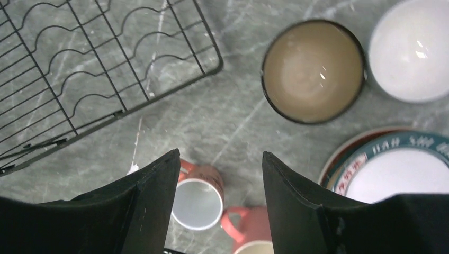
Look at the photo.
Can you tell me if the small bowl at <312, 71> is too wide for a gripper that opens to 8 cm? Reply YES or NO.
YES

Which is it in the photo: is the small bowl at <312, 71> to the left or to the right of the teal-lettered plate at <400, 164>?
left

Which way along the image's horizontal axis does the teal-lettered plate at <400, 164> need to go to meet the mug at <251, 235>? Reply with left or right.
left

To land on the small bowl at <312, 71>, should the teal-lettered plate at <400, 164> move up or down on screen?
up

